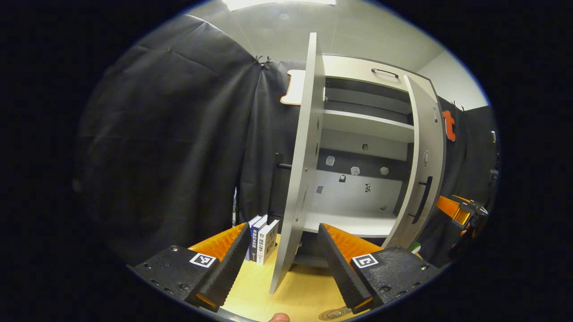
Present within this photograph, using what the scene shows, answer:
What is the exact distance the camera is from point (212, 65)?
0.42 m

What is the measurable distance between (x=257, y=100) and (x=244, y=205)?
2.324ft

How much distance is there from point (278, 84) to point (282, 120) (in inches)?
12.01

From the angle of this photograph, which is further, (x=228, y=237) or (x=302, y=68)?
(x=302, y=68)

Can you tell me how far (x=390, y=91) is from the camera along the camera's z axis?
1.202 feet

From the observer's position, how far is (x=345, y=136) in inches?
25.09

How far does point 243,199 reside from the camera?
2.494 feet

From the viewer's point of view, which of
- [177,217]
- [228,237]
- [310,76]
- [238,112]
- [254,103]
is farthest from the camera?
[254,103]

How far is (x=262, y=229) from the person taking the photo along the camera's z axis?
488mm

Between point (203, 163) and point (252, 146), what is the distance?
0.32 m

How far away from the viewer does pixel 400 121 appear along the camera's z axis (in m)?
0.53

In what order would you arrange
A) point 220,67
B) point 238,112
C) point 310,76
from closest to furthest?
point 310,76
point 220,67
point 238,112

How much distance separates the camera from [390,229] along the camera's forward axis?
1.247 ft

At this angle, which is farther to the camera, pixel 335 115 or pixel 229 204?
pixel 229 204

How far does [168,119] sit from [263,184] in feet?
2.02

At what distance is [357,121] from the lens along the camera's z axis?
451 mm

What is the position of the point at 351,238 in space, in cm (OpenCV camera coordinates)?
(5.6, 7.4, 9.8)

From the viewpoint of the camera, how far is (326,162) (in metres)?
0.66

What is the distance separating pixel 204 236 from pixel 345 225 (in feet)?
2.06

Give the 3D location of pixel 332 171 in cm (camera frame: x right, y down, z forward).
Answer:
(22.0, 4.8, 65.0)

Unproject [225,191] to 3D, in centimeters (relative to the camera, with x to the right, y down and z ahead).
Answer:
(-30.3, 15.9, 65.5)

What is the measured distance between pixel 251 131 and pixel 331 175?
50.3 centimetres

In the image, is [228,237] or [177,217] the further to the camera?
[177,217]
